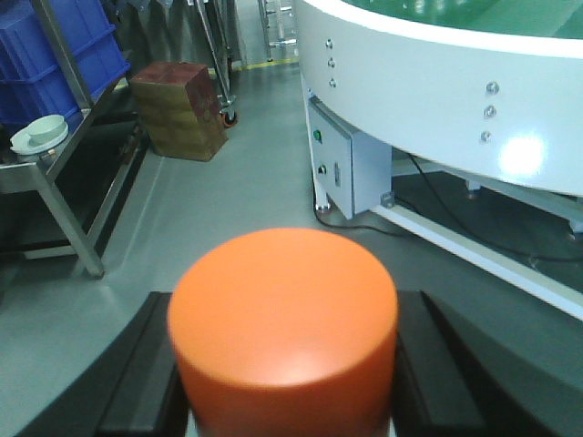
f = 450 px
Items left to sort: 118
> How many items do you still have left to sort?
118 items.
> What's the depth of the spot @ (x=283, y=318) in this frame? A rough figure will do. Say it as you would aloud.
eight centimetres
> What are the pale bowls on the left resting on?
A metal table or shelf.
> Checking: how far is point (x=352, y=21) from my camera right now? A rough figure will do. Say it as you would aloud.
eighty-four centimetres
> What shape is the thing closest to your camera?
It is rounded, like a short cylinder with a flat top.
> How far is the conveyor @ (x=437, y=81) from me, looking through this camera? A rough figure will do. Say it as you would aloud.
seventy-five centimetres
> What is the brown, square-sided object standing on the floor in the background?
It looks like a brown box.
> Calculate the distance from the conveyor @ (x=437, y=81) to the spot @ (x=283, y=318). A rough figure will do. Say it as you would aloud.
seventy-four centimetres
